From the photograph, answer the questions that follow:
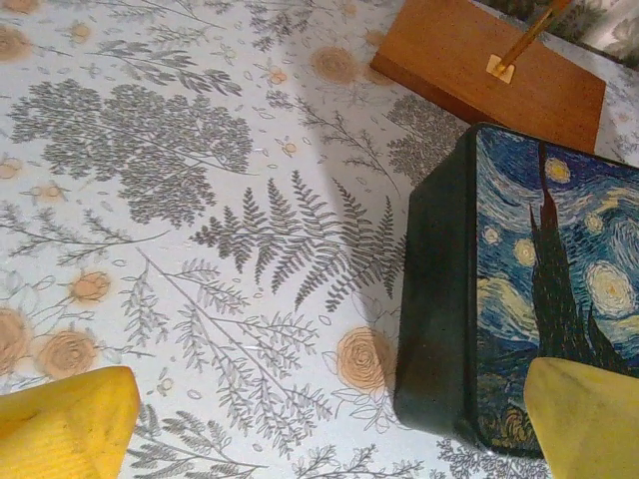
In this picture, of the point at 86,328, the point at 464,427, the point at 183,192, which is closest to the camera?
the point at 464,427

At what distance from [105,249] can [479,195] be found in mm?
224

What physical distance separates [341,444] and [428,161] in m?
0.22

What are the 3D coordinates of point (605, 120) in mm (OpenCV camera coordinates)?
(286, -121, 389)

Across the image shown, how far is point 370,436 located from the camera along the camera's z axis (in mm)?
240

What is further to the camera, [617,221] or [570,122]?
[570,122]

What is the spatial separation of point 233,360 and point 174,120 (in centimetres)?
17.4

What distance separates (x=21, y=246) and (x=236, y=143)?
0.15 m

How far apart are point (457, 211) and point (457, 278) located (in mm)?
41

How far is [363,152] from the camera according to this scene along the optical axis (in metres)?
0.31

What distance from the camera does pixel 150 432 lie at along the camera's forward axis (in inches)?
8.41

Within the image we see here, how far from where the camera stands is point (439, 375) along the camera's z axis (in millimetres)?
200

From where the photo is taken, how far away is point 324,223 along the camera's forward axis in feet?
0.92

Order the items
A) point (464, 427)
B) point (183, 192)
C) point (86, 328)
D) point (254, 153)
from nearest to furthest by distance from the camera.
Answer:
point (464, 427), point (86, 328), point (183, 192), point (254, 153)

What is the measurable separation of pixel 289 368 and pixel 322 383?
23mm

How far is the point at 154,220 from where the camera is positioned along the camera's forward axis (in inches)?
9.94

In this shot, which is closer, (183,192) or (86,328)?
(86,328)

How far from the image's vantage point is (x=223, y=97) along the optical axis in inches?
11.61

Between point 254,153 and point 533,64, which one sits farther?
point 533,64

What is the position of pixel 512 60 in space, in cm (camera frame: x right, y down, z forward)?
(16.9, -16.1, 34.4)

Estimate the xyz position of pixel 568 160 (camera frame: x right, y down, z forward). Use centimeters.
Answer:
(15.1, -4.9, 23.7)

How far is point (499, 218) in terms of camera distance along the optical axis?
0.690 feet

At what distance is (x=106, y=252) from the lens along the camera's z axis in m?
0.24
